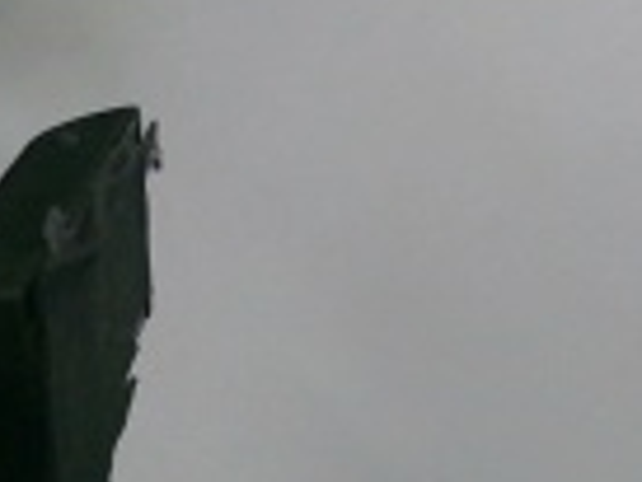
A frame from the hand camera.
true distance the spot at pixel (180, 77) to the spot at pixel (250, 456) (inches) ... 7
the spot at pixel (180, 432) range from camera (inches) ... 13
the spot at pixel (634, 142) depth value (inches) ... 15
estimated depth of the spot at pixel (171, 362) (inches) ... 13
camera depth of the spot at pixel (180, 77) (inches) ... 16
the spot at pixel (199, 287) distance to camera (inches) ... 14
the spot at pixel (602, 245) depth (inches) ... 14
